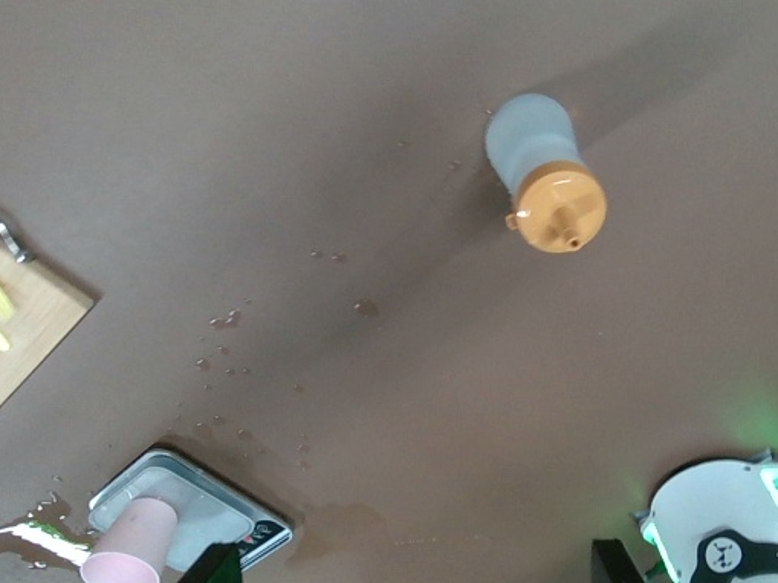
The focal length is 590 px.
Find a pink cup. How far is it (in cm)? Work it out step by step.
Position in the image: (123, 568)
Edge pixels: (107, 531), (163, 569)
Span in pixels = sqrt((163 - 107)^2 + (569 - 531)^2) = 68 px
Actual span: about 7.2 cm
Distance = focal length * actual span / span in pixels = 590 * 7.2 / 68 = 62.5 cm
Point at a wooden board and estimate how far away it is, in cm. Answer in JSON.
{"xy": [51, 306], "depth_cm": 54.1}
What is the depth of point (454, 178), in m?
0.502
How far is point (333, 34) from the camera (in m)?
0.437
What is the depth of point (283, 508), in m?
0.734
